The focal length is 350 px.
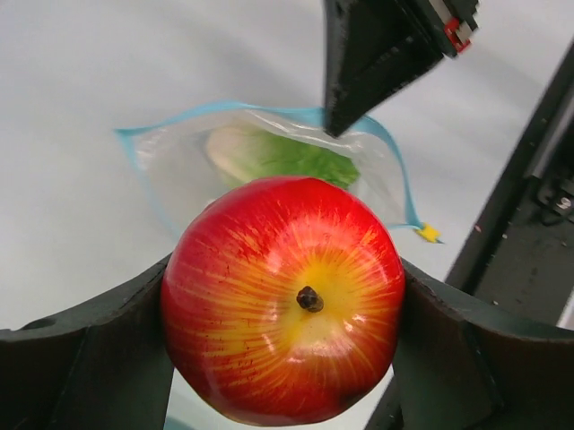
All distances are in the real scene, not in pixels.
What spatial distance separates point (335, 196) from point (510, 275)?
0.461m

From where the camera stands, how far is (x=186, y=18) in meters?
0.461

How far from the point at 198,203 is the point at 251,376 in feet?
1.205

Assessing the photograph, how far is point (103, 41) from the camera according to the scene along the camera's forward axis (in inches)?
17.56

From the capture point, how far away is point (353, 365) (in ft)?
0.298

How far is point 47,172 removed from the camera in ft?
1.383

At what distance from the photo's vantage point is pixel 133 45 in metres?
0.450

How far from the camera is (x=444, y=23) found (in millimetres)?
177

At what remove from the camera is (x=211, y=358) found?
87 millimetres

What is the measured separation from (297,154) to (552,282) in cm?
39.5

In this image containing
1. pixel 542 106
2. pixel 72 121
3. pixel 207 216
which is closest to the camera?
pixel 207 216

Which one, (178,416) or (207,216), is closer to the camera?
(178,416)

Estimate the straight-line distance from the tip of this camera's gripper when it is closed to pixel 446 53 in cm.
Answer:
14.6

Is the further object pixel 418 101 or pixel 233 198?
pixel 418 101

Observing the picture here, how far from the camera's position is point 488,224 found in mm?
476

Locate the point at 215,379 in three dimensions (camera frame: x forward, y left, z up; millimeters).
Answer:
(87, 19, -43)

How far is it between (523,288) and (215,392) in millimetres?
497

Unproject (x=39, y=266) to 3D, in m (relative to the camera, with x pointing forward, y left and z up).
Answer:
(0.409, 0.305, -0.064)

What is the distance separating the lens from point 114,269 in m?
0.416

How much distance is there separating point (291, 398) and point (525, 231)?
49.8 cm

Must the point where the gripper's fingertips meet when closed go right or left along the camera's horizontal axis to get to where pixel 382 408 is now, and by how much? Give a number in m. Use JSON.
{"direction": "right", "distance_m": 0.025}

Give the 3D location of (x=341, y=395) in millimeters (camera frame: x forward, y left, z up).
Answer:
(91, -14, -49)

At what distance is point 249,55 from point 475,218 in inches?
14.97

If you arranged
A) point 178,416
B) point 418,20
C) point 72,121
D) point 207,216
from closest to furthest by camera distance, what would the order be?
point 178,416
point 207,216
point 418,20
point 72,121

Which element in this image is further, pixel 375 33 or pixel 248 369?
pixel 375 33

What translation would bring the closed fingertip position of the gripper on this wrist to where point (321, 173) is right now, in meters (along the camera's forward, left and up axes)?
(0.208, -0.034, 0.060)

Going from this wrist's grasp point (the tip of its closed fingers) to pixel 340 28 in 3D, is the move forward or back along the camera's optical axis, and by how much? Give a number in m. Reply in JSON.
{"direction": "forward", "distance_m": 0.038}
